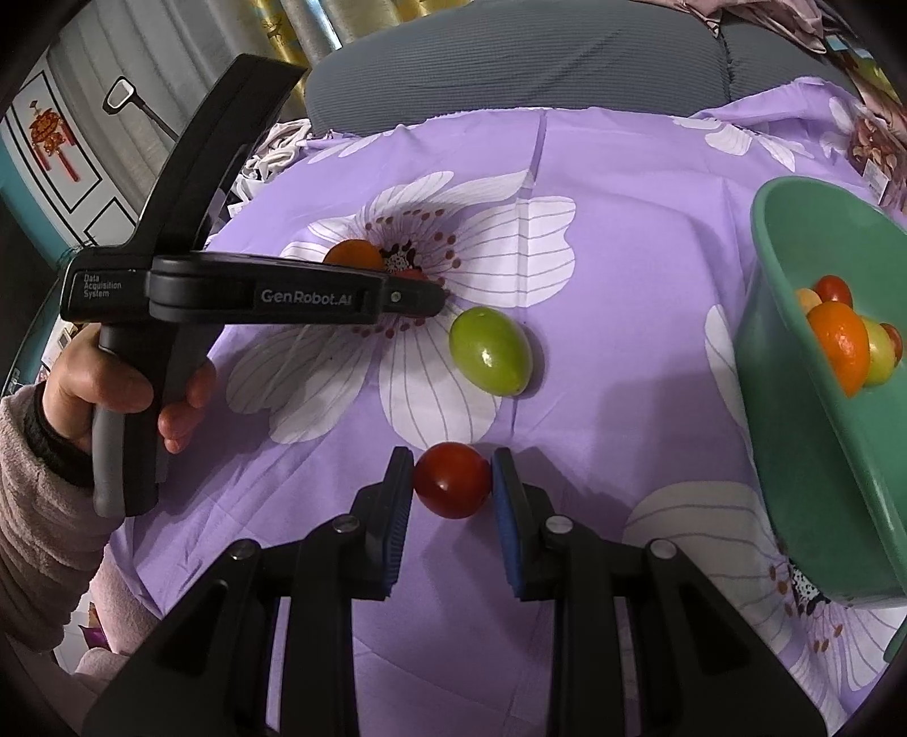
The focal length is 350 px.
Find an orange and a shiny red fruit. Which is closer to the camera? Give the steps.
Orange: pixel (353, 255), depth ≈ 18.7 cm
Shiny red fruit: pixel (452, 482), depth ≈ 10.8 cm
Depths: 10.8 < 18.7
Answer: shiny red fruit
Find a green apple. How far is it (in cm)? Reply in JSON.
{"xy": [491, 352], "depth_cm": 13.9}
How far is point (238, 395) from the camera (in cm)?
18.4
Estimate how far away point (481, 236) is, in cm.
18.9
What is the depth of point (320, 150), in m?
0.533
